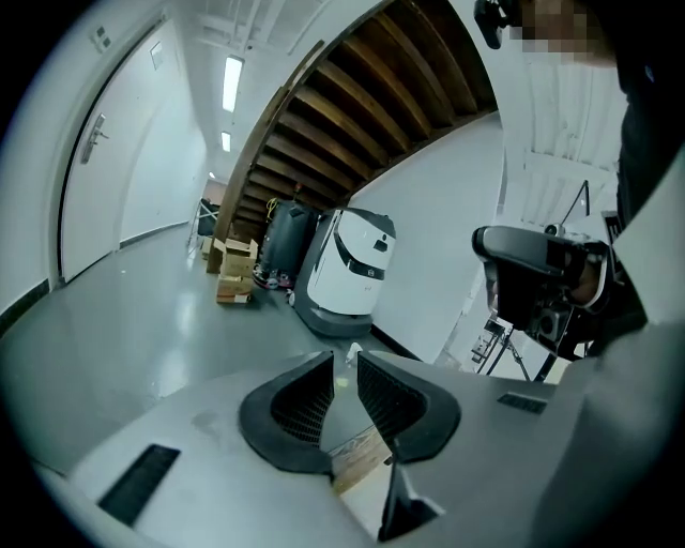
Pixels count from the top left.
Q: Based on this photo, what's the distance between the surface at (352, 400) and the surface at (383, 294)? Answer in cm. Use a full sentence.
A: A straight line from the surface at (352, 400) to the surface at (383, 294) would be 97 cm long.
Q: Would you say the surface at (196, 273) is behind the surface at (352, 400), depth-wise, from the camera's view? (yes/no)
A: Yes
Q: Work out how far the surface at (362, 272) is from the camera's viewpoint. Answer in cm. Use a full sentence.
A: The distance from the camera to the surface at (362, 272) is 122 cm.
